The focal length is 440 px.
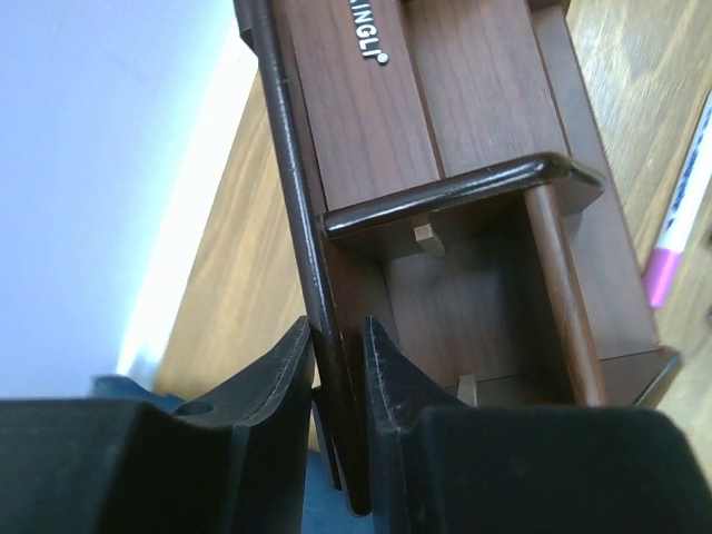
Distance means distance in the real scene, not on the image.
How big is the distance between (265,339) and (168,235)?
4.42 inches

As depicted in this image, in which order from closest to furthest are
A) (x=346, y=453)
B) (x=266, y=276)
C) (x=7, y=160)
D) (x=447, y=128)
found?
(x=346, y=453) → (x=447, y=128) → (x=7, y=160) → (x=266, y=276)

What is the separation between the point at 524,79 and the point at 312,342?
0.125 meters

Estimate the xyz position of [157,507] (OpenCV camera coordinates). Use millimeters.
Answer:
(-18, 21, 38)

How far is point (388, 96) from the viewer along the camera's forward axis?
14.5 centimetres

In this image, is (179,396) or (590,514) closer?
(590,514)

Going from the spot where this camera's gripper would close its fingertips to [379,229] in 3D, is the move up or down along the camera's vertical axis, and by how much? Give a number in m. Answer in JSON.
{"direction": "up", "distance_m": 0.033}

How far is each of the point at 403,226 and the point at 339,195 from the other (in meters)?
0.024

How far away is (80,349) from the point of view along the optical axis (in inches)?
11.74

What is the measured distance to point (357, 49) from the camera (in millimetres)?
148

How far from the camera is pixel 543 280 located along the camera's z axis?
5.34 inches

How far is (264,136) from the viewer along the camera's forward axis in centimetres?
30.6

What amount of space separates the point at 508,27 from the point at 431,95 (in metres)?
0.038

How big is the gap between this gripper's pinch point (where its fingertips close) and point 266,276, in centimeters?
16.2

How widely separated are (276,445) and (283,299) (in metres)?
0.227

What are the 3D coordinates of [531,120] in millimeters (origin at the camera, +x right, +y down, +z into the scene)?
(64, -56, 160)

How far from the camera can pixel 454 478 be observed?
1.20 inches

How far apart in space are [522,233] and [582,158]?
0.071m

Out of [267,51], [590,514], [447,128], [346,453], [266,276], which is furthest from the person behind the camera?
[266,276]

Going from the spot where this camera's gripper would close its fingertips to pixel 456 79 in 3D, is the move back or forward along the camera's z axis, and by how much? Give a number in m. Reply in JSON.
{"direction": "forward", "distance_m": 0.019}

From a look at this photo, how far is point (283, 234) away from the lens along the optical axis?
29.8cm

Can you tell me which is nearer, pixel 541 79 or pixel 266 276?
pixel 541 79

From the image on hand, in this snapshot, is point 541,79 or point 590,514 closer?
point 590,514

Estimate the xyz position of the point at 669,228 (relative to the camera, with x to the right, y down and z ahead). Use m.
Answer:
(0.160, -0.023, 0.223)

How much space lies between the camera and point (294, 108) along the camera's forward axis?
14.6 cm

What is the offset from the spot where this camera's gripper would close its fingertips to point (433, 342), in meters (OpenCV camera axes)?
(0.038, 0.011, 0.034)

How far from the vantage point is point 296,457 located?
0.093 metres
